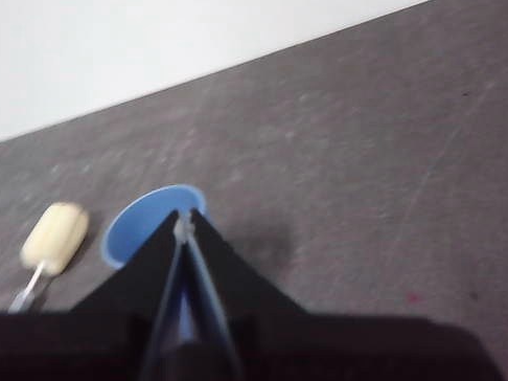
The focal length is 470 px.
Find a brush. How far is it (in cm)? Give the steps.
Position in the image: (54, 240)
Edges: (24, 245), (62, 270)
Size in pixels = sqrt((62 - 24)**2 + (270 - 245)**2) = 45 px
True size ~ 5.0 cm
Distance from the camera = focal length * true size / size in pixels = 470 * 5.0 / 45 = 52.2 cm
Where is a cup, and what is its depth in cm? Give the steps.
Position in the image: (145, 222)
Edges: (100, 249), (200, 191)
Size in pixels = sqrt((200 - 100)**2 + (249 - 191)**2) = 116 px
True size ~ 8.5 cm
Distance from the camera = focal length * true size / size in pixels = 470 * 8.5 / 116 = 34.4 cm
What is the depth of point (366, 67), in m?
0.608
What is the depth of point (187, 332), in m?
0.150
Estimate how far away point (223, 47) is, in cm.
79.9
